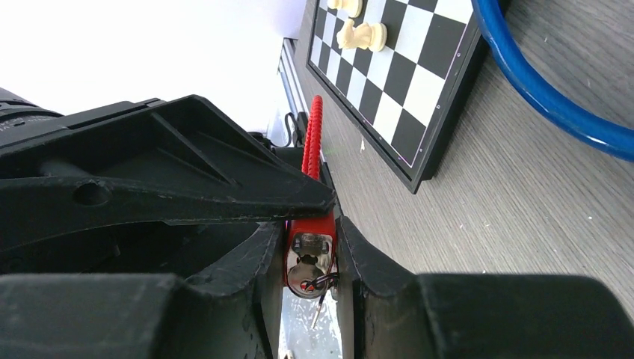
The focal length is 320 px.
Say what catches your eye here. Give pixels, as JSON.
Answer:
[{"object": "red cable lock", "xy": [308, 263]}]

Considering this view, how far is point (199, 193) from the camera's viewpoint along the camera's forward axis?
0.110m

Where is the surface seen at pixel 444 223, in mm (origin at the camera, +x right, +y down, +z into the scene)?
(99, 34, 254)

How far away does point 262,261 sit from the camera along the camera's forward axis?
0.087m

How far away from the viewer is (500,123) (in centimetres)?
20.2

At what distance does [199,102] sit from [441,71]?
0.163m

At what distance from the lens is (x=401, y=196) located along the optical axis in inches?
12.11

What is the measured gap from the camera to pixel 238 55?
0.678 metres

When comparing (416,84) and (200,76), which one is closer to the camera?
(416,84)

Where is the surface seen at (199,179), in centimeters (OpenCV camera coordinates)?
(-4.5, 0.0, 12.1)

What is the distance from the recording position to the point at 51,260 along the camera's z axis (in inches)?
4.68

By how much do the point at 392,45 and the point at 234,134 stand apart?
0.627 feet

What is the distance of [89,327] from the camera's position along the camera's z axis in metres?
0.031

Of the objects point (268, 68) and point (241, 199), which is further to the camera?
point (268, 68)

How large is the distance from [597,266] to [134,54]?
0.739 metres

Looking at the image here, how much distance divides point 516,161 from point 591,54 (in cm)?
6.4

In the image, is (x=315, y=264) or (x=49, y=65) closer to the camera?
(x=315, y=264)

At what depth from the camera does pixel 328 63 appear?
40.8cm
